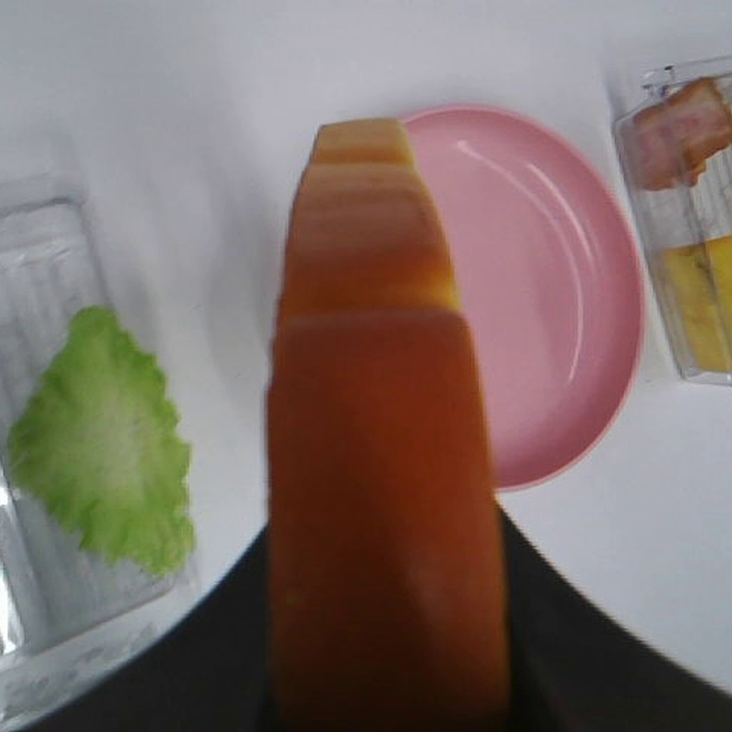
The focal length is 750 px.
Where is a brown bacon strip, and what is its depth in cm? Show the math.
Position in the image: (680, 130)
Edge pixels: (659, 105), (699, 174)
Span in the image = √((699 - 659)² + (174 - 105)²) = 80 px
Physical span ≈ 4.6 cm
Depth = focal length × physical span / span in the image = 750 × 4.6 / 80 = 43.1 cm
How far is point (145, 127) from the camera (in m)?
0.37
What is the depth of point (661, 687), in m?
0.07
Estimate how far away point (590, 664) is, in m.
0.07
